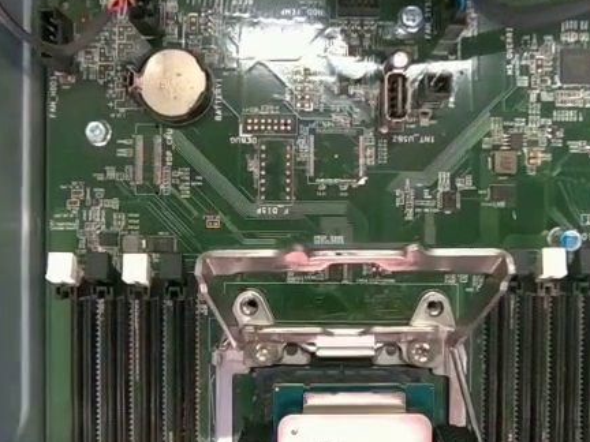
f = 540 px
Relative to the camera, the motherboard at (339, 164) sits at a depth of 167mm.
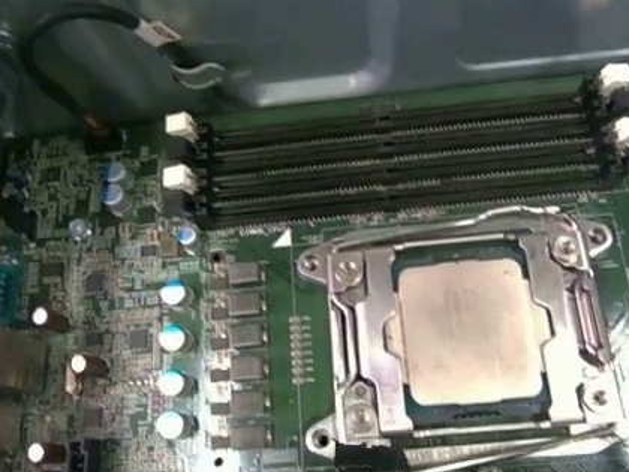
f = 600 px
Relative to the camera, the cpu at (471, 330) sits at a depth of 179mm.
